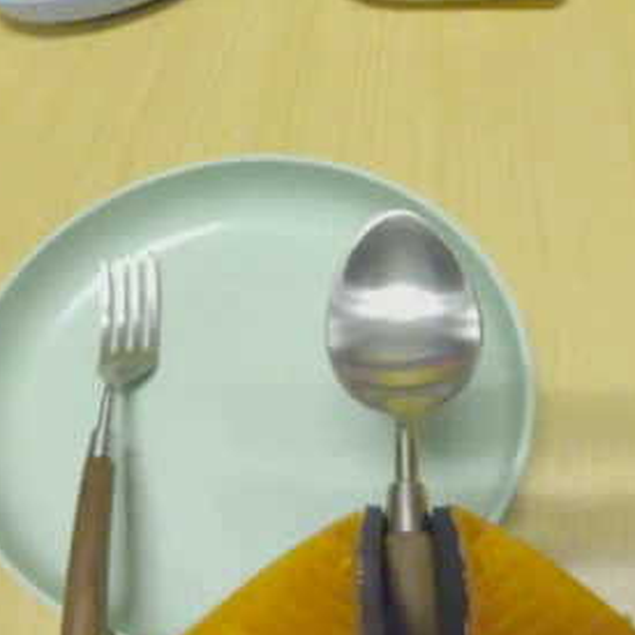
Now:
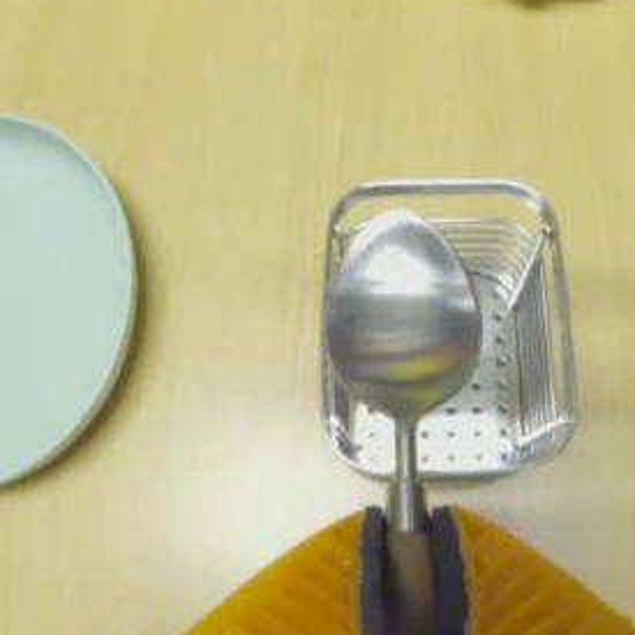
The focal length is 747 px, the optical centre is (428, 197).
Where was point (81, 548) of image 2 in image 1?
out of view
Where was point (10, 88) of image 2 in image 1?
[260, 141]
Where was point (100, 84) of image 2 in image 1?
[384, 135]
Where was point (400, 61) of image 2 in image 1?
out of view
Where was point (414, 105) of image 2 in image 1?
out of view
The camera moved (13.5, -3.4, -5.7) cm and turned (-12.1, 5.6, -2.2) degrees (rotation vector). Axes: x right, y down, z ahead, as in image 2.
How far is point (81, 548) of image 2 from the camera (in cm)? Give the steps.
Match in image 1: out of view, so can't triangulate
Depth by eye ≈ 26.1 cm
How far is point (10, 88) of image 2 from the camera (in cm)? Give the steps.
Match in image 1: (260, 141)
Lens distortion: too large to triangulate
Depth by eye ≈ 38.8 cm
